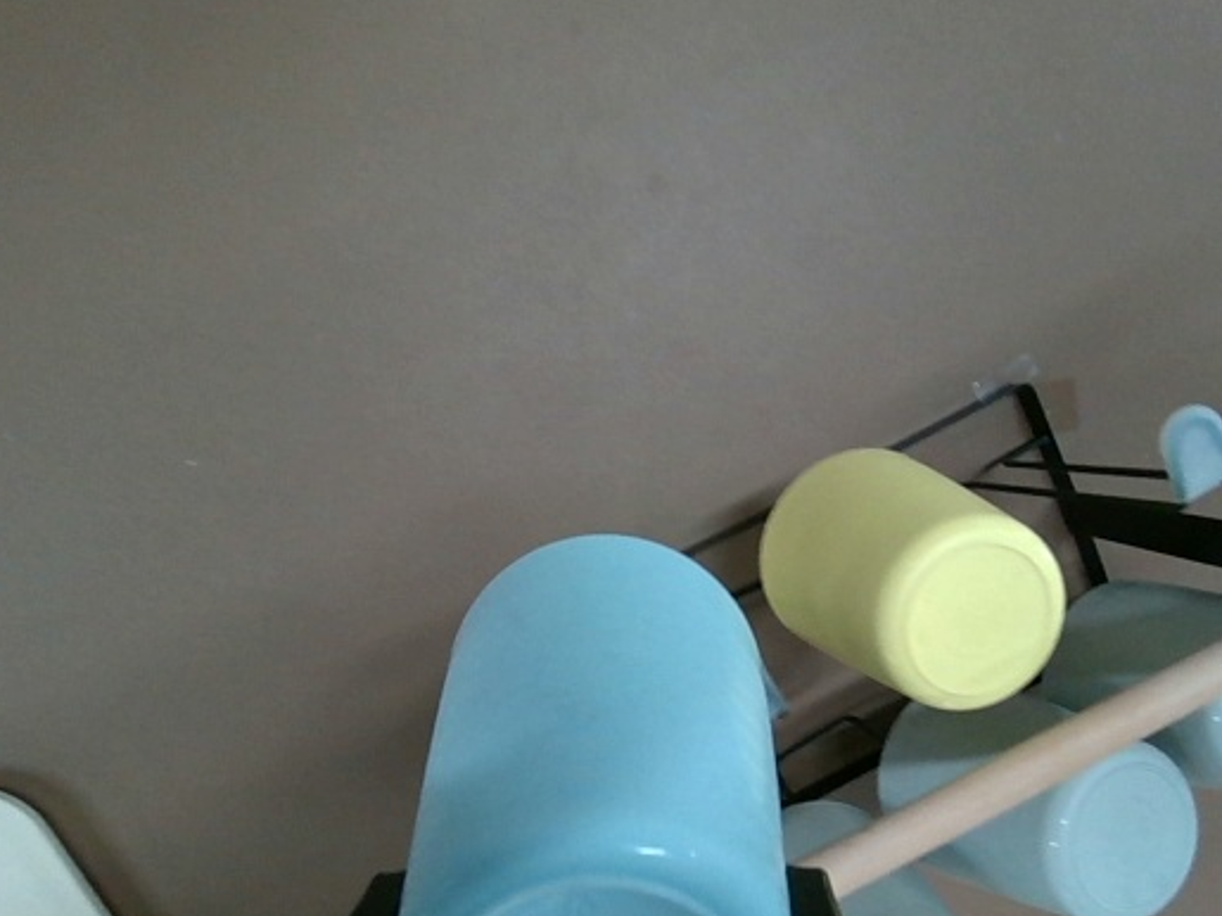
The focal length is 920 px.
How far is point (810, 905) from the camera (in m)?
0.14
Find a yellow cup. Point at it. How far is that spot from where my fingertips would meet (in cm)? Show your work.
Where the fingertips would meet: at (602, 911), depth ≈ 16.4 cm
Yellow cup: at (898, 570), depth ≈ 25.3 cm
Forward = object depth − fingertip depth = 25.3 − 16.4 = 8.9 cm
Right of the fingertips ≈ 7.6 cm
Down from the fingertips ≈ -6.0 cm
Straight-line distance = √(forward² + right² + down²) = √(8.9² + 7.6² + (-6.0)²) = 13.2 cm
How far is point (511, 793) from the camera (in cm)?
13.0
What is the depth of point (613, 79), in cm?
37.2
